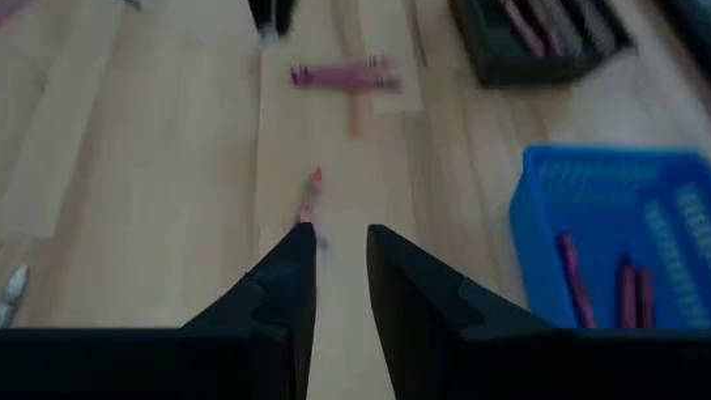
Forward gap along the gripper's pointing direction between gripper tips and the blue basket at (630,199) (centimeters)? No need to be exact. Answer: around 17 cm
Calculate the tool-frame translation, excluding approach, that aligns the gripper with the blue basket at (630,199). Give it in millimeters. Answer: right 215 mm, down 67 mm
